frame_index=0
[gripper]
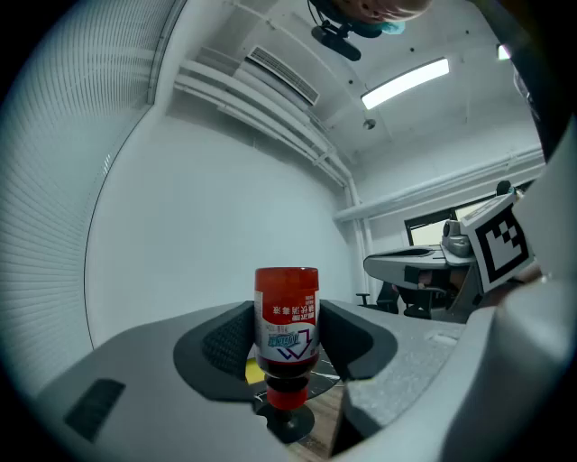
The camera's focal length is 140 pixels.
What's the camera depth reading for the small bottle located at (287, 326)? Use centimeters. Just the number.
8
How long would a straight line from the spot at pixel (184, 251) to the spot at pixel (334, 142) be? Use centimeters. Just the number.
263
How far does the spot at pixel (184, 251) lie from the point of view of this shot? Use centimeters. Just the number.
82
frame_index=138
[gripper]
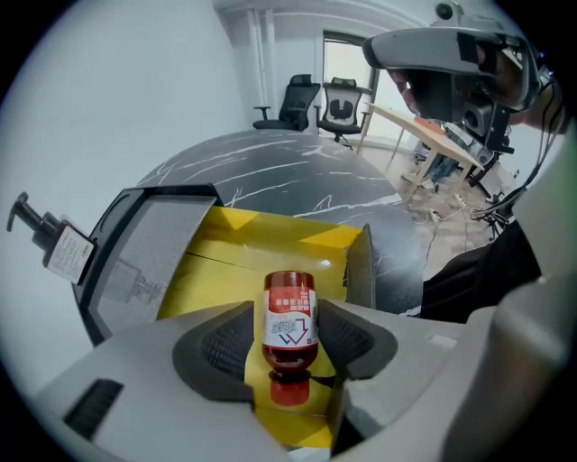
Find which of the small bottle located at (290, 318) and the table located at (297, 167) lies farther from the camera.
table
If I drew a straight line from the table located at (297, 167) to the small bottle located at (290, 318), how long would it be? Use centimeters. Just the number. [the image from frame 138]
27
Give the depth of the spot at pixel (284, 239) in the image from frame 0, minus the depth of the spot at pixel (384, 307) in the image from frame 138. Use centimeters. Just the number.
139
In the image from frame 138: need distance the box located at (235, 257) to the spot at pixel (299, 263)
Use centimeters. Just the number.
8
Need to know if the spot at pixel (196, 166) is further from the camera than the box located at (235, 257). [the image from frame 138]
Yes.
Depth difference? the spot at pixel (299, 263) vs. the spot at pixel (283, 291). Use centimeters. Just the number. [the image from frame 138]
5
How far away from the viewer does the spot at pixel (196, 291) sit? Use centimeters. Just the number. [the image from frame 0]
81
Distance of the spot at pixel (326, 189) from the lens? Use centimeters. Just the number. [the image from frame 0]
252
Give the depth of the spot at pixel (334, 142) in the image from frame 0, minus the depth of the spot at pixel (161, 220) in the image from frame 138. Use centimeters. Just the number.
195
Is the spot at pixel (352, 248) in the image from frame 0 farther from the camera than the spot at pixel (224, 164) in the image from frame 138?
Yes.
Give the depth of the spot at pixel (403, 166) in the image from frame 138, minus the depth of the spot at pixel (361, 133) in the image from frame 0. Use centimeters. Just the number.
-53
